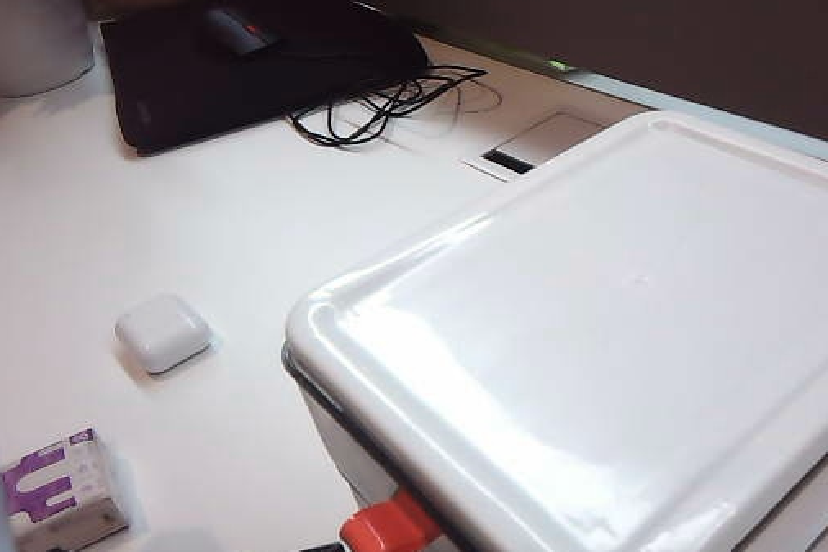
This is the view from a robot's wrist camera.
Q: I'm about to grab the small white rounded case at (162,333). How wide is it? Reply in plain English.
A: 1.7 inches or so.
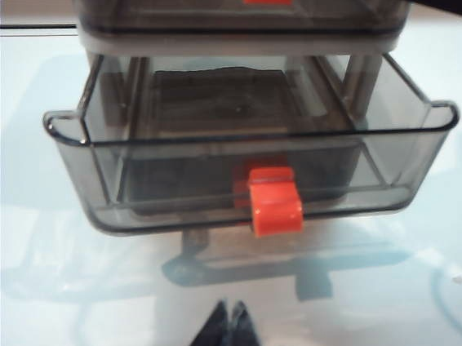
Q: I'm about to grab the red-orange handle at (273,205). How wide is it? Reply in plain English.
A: 0.7 inches or so.
